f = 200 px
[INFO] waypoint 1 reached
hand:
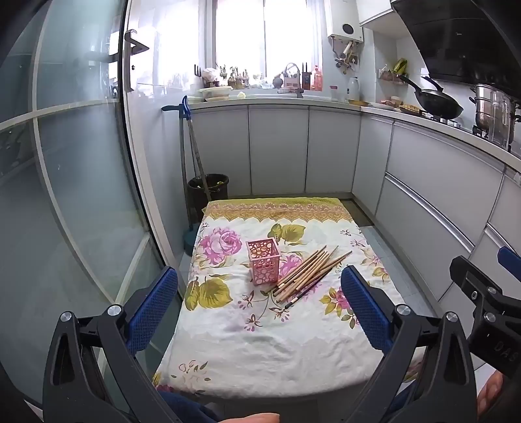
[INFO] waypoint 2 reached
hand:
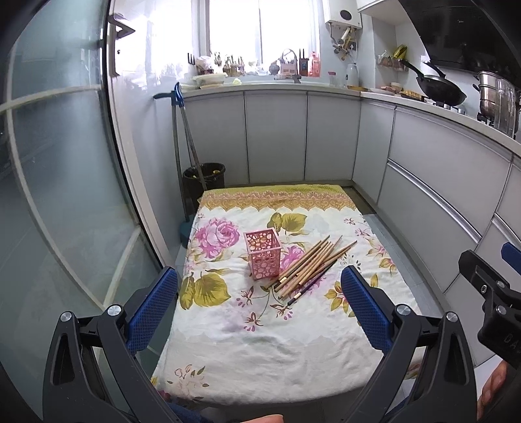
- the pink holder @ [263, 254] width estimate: 3 in.
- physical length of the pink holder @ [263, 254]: 5 in.
